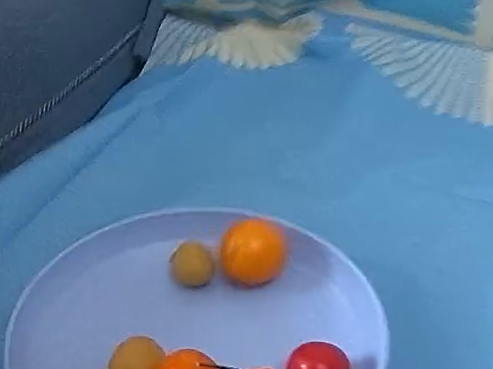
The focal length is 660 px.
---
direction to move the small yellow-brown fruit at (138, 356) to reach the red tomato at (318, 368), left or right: right
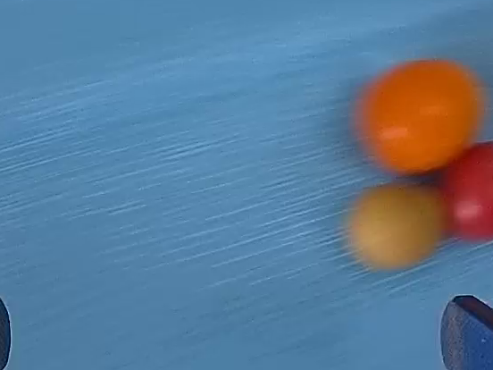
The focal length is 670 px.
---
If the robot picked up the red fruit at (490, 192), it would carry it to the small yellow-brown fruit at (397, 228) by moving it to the left in the frame.
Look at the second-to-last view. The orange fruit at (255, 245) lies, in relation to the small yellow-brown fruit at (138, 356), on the right side of it in the image.
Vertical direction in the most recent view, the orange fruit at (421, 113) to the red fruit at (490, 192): down.
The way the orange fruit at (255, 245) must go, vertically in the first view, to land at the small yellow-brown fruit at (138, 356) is down.
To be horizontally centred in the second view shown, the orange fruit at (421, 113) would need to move left.
